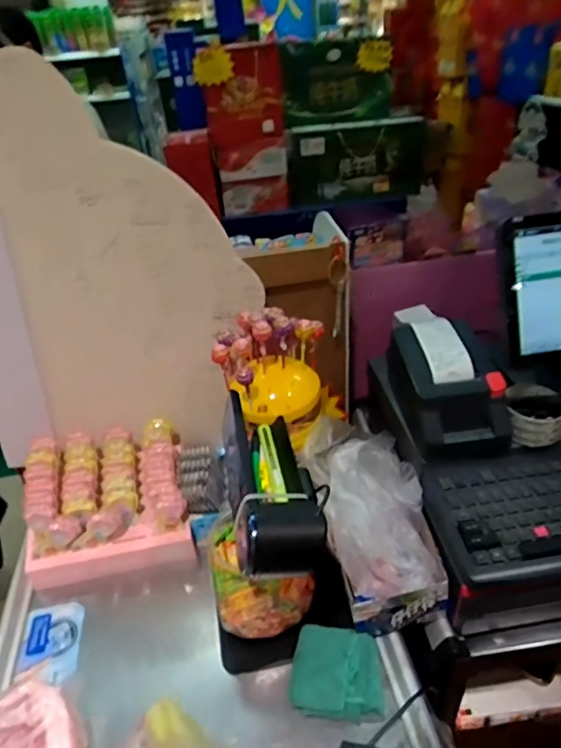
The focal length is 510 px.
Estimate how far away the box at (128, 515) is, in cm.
77.7
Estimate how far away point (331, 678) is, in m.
0.595
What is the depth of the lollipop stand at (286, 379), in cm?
72.1
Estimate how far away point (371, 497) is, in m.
0.645
